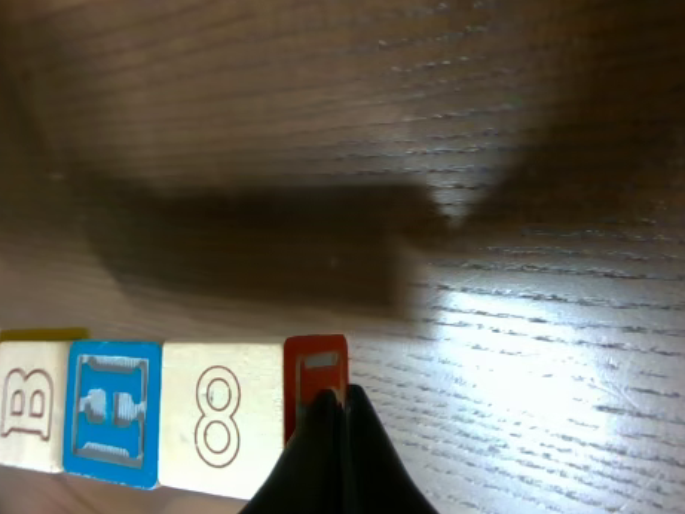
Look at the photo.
I'd like the distance from the camera to point (556, 183). A rough figure will do.
roughly 4 inches
I'd like the distance from the camera to point (338, 247). A rough figure will do.
roughly 5 inches
I'd like the distance from the camera to point (498, 391). A rough figure will do.
roughly 5 inches
I'd like the distance from the camera to point (98, 127). A rough figure will do.
roughly 6 inches
I'd like the distance from the camera to point (300, 177). A rough figure will do.
roughly 5 inches
I'd like the distance from the camera to point (387, 245). A rough figure will do.
roughly 5 inches
Could you estimate how far point (360, 152) is from the camera? A rough figure will do.
roughly 5 inches
